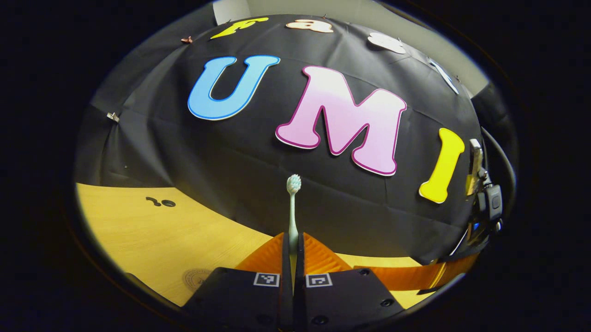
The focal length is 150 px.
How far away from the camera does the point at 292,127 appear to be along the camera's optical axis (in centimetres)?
37.8

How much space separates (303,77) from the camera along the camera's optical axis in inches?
14.34

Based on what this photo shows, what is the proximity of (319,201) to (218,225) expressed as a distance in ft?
1.096

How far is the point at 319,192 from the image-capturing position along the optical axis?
399 mm

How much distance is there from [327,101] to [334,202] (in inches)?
12.69

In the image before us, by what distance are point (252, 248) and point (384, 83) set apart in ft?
2.372

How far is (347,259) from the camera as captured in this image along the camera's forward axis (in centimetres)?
39.7

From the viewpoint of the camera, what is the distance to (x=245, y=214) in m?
0.462

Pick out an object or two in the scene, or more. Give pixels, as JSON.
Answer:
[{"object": "round coaster", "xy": [196, 277]}, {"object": "pale toothbrush", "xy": [293, 203]}]

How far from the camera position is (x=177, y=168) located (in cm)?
46.1

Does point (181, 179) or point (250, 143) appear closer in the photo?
point (250, 143)

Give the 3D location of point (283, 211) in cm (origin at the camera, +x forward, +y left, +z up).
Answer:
(42.7, 3.7, -14.4)

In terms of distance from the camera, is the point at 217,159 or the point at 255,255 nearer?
the point at 255,255

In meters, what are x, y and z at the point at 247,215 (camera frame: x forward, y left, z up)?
(0.461, 0.163, -0.174)

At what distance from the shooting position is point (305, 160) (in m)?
0.390

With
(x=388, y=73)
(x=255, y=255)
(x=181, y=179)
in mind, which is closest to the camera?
(x=255, y=255)

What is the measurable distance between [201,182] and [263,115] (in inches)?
14.02

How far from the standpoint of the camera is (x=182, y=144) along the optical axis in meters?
0.438
